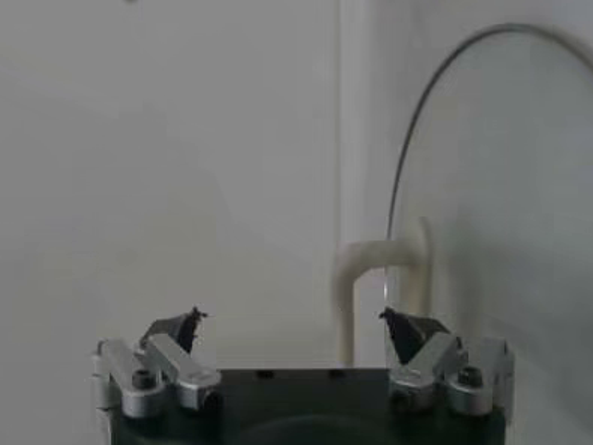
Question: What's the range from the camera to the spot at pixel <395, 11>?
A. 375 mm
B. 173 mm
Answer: A

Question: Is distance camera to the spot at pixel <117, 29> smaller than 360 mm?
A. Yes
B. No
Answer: B

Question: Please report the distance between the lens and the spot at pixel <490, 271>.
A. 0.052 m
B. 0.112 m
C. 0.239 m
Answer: C

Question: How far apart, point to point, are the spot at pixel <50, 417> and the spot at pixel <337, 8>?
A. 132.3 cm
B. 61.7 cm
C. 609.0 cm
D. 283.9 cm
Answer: B

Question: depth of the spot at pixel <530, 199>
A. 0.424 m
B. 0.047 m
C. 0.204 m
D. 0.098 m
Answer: C

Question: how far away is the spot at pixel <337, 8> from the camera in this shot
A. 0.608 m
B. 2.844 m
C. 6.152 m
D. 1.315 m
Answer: A

